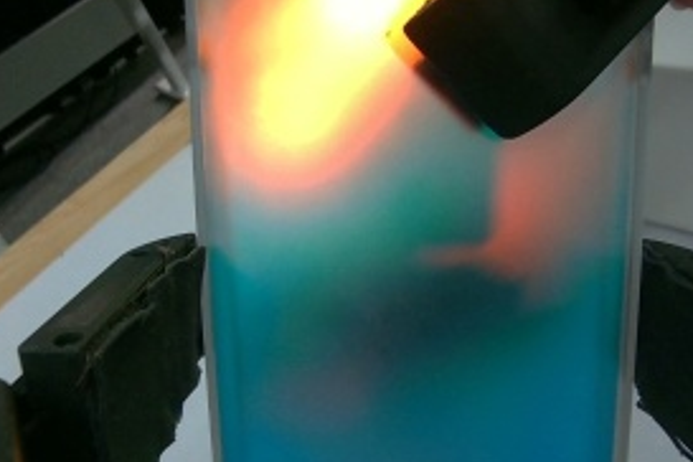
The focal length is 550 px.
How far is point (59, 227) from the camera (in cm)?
45.5
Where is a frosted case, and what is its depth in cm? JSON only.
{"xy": [420, 328], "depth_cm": 8.4}
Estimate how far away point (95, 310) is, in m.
0.07
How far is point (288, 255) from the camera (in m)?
0.09
